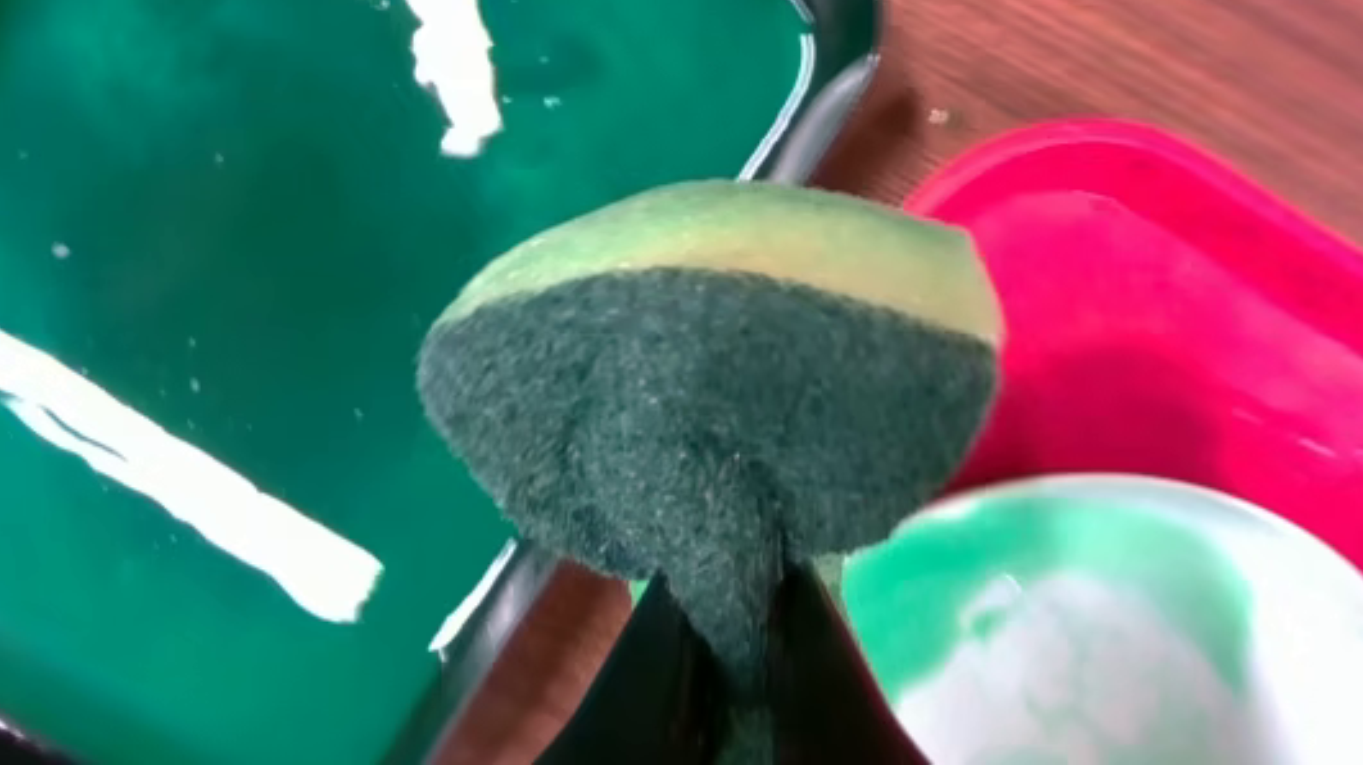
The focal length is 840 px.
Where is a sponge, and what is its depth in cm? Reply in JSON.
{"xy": [707, 365], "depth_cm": 7.2}
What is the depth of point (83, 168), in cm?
18.8
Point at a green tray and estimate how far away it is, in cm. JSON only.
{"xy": [229, 581], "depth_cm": 20.2}
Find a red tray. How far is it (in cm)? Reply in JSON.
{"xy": [1233, 363], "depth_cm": 19.7}
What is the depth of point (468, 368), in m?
0.073
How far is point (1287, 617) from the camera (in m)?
0.202
